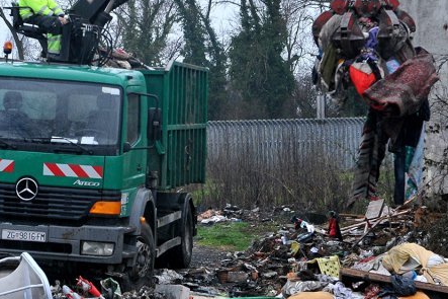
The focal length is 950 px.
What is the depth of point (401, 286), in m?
8.320
